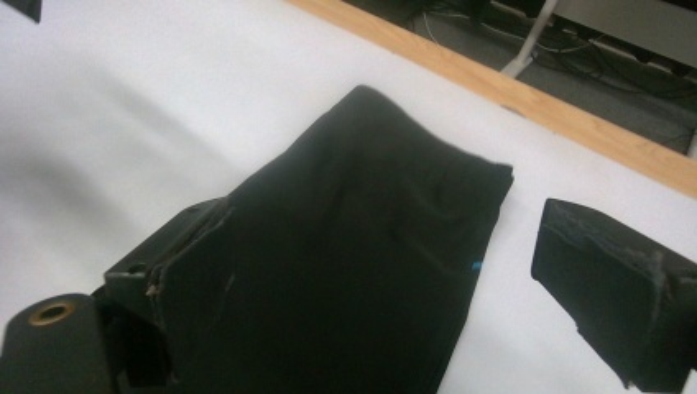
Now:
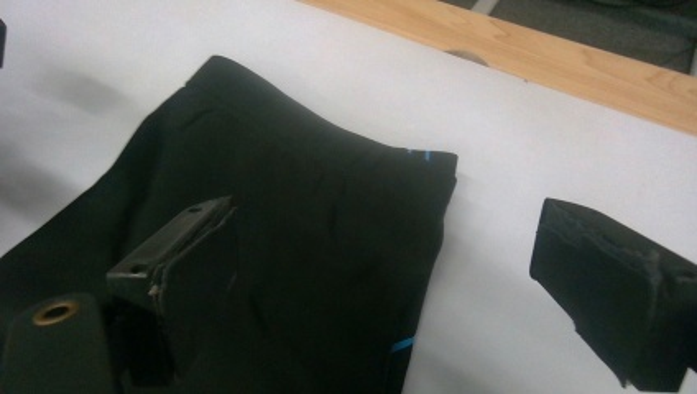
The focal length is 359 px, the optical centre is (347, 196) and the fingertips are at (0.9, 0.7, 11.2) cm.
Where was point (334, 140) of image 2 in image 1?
[436, 148]
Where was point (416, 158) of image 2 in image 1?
[487, 167]
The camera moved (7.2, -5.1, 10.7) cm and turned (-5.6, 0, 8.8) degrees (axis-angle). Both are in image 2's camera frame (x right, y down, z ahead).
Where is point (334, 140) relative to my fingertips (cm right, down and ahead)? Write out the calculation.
Same point in image 1: (436, 148)
Lens distortion: small
Corrected for the turn = (436, 148) rotated by (5.6, 0, -8.8) degrees = (426, 98)
Parallax in x = 426 - 334 = 92 px
Pixels from centre = 426 - 347 = 79 px
Depth = (focal length * move right - pixels from centre * move ahead) / parallax = (359 * 7.2 - 79 * 10.7) / 92 = (2584.8 - 845.3) / 92 = 1739.5 / 92 = 18.9 cm
Right of the camera = (x - centre x) * depth / focal length = (334 - 347) * 18.9 / 359 = -0.7 cm
Down from the camera = (y - centre y) * depth / focal length = (140 - 196) * 18.9 / 359 = -2.9 cm
From the fingertips = (right, down, depth) - fingertips = (-0.7, -2.9, 18.9) - (0.9, 0.7, 11.2) = (-1.6, -3.6, 7.7) cm
Is that point where the fingertips would close? no
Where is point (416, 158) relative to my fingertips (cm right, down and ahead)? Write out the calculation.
Same point in image 1: (487, 167)
Lens distortion: small
Corrected for the turn = (487, 167) rotated by (5.6, 0, -8.8) degrees = (480, 110)
Parallax in x = 480 - 416 = 64 px
Pixels from centre = 480 - 347 = 133 px
Depth = (focal length * move right - pixels from centre * move ahead) / parallax = (359 * 7.2 - 133 * 10.7) / 64 = (2584.8 - 1423.1) / 64 = 1161.7 / 64 = 18.2 cm
Right of the camera = (x - centre x) * depth / focal length = (416 - 347) * 18.2 / 359 = 3.5 cm
Down from the camera = (y - centre y) * depth / focal length = (158 - 196) * 18.2 / 359 = -1.9 cm
From the fingertips = (right, down, depth) - fingertips = (3.5, -1.9, 18.2) - (0.9, 0.7, 11.2) = (2.6, -2.6, 7.0) cm
Is that point where the fingertips would close? no
